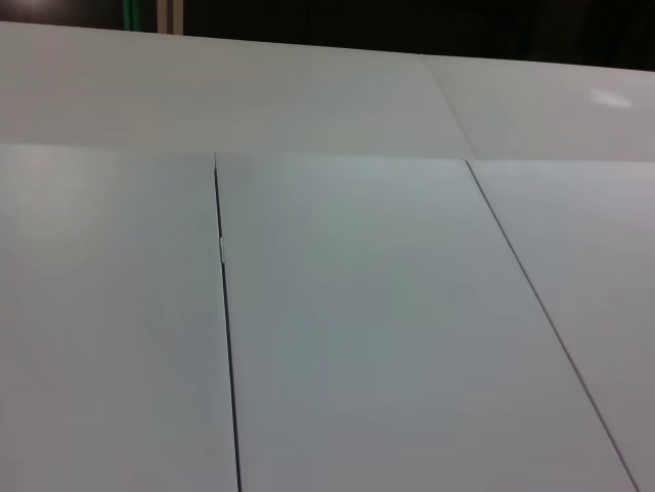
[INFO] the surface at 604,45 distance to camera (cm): 257.6
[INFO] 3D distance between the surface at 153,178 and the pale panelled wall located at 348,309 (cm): 32.7
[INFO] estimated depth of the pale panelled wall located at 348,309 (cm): 72.8
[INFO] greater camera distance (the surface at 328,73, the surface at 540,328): surface at 328,73
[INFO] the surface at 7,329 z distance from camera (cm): 62.5
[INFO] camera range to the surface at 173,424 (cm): 58.4
